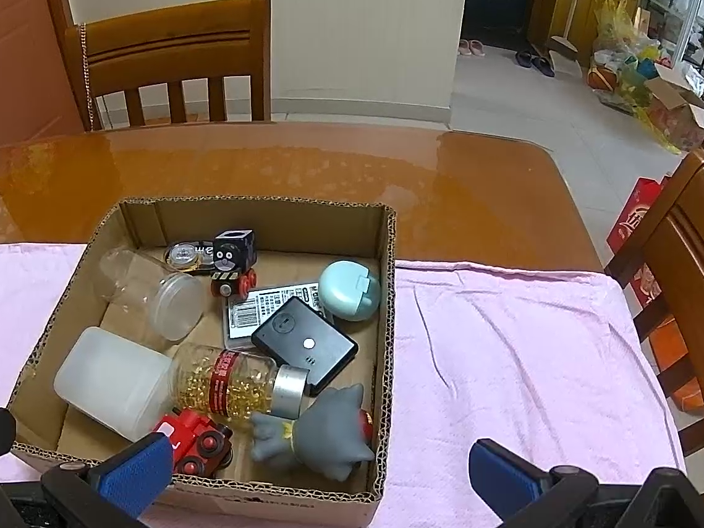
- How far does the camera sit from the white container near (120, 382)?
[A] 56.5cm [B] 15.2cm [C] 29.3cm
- [C]
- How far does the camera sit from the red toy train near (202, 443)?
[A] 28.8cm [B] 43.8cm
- [A]
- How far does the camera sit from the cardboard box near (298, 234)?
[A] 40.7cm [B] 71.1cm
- [A]
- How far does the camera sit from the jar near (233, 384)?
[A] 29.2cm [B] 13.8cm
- [A]
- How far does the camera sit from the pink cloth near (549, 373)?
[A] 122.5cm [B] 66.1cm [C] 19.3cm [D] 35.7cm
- [D]
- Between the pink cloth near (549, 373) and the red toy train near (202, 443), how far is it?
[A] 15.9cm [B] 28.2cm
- [B]
